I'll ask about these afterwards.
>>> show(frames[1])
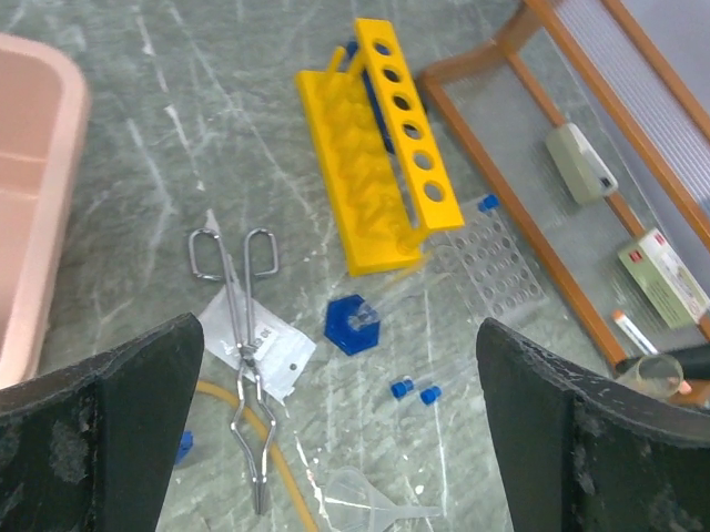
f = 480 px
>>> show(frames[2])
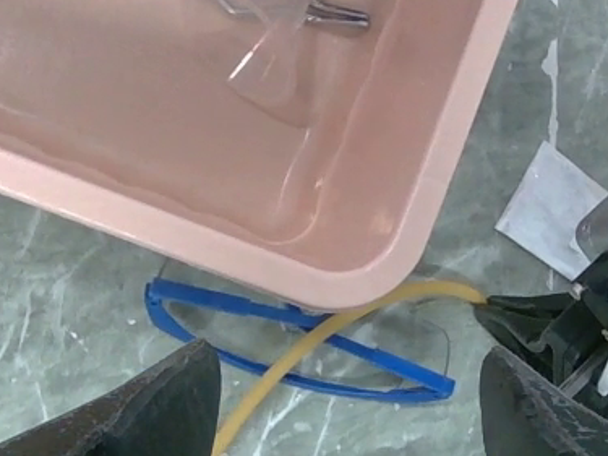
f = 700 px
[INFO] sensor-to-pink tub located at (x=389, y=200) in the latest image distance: 24.1 centimeters
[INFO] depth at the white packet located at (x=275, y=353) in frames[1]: 40.5 centimeters
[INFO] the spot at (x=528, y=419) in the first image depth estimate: 10.3 centimeters
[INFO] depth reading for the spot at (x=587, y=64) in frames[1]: 46.4 centimeters
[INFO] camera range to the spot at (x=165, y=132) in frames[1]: 44.5 centimeters
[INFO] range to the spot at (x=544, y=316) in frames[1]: 53.5 centimeters
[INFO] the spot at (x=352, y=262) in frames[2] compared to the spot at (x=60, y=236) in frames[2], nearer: the spot at (x=352, y=262) in frames[2]
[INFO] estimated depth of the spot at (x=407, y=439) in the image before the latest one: 42.3 centimeters
